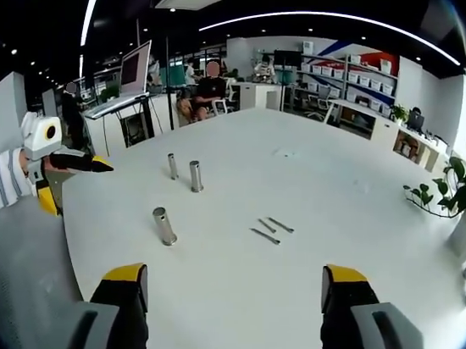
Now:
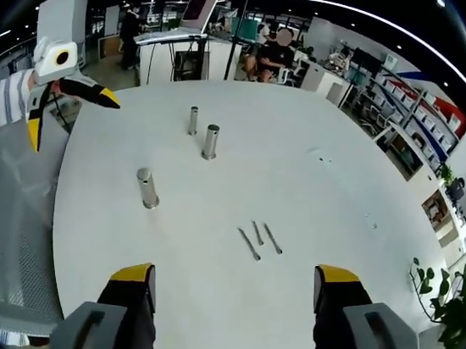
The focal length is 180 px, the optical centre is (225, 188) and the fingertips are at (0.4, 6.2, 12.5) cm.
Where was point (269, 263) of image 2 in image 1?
[288, 242]
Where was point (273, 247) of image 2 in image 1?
[284, 230]
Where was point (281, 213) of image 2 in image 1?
[277, 204]
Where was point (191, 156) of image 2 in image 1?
[182, 194]
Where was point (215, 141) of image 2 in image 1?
[199, 173]
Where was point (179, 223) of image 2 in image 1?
[200, 245]
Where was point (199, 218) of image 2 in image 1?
[215, 235]
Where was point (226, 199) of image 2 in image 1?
[229, 212]
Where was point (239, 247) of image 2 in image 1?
[257, 241]
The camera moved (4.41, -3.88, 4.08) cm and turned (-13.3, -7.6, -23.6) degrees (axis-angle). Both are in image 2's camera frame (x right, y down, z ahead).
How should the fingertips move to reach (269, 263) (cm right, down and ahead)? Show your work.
Same point in image 1: (288, 242)
Lens distortion: small
Corrected for the turn = (288, 242) rotated by (13.3, 7.6, 23.6) degrees = (292, 226)
Shift in y = 226 - 263 = -37 px
Pixels from centre = 226 - 188 = 38 px
Depth = (focal length * move down - pixels from centre * move ahead) / shift = (180 * (-3.88) - 38 * 4.08) / (-37) = (-698.4 - 155.04) / (-37) = -853.44 / (-37) = 23.1 cm
Right of the camera ~ 6.1 cm
Down from the camera ~ 10.4 cm
From the fingertips = (right, down, depth) - fingertips = (6.1, 10.4, 23.1) - (0.4, 6.2, 12.5) = (5.7, 4.2, 10.6) cm
Would the fingertips close on that exact spot? no
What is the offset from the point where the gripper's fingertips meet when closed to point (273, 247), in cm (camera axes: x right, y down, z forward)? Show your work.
Same point in image 1: (284, 230)
Lens distortion: small
Corrected for the turn = (284, 230) rotated by (13.3, 7.6, 23.6) degrees = (294, 214)
Shift in y = 214 - 247 = -33 px
Pixels from centre = 214 - 188 = 26 px
Depth = (focal length * move down - pixels from centre * move ahead) / shift = (180 * (-3.88) - 26 * 4.08) / (-33) = (-698.4 - 106.08) / (-33) = -804.48 / (-33) = 24.4 cm
Right of the camera ~ 6.8 cm
Down from the camera ~ 8.5 cm
From the fingertips = (right, down, depth) - fingertips = (6.8, 8.5, 24.4) - (0.4, 6.2, 12.5) = (6.4, 2.3, 11.9) cm
Would the fingertips close on that exact spot? no
